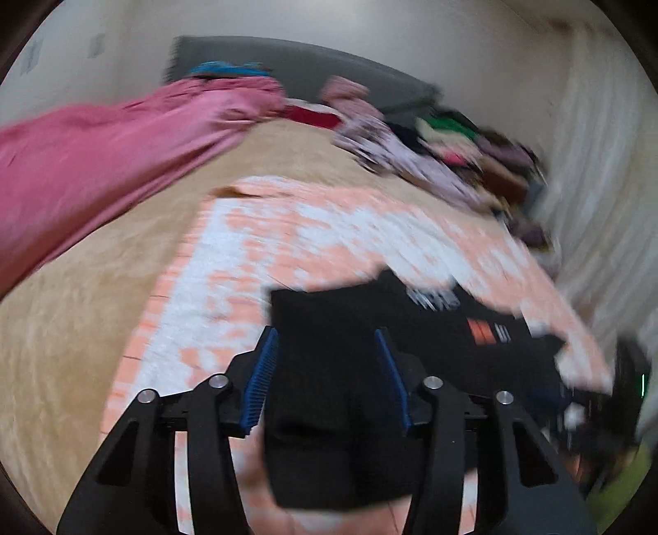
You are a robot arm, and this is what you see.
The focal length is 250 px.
What's the distance from my viewpoint to pixel (313, 159)? Tell me briefly.
Answer:
That's 73.8 cm.
What distance is pixel (427, 135) from the camera at? Tell me briefly.
Answer:
It's about 161.5 cm away.
Tell me how much more distant pixel (537, 188) is than pixel (162, 366). Tell me briefly.
Answer:
Around 122.8 cm deeper.
Can you tell how far pixel (272, 302) is from the camera? Tell me briefly.
Answer:
Around 22.6 cm.
How far is pixel (295, 366) from me, looking through this camera? Tell me briefly.
Answer:
About 19.1 cm from the camera.
